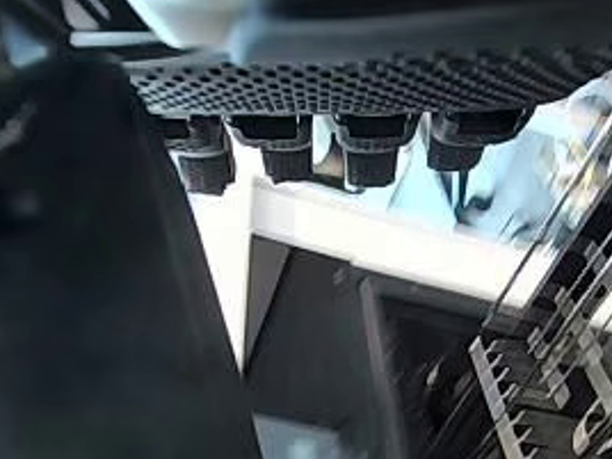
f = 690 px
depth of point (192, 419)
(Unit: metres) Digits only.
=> 0.063
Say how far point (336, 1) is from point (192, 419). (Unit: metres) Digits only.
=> 0.038
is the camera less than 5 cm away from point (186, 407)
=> No.
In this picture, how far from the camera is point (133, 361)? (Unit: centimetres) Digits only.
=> 6.0
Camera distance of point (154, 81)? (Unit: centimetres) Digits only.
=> 8.7
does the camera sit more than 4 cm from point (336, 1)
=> Yes.
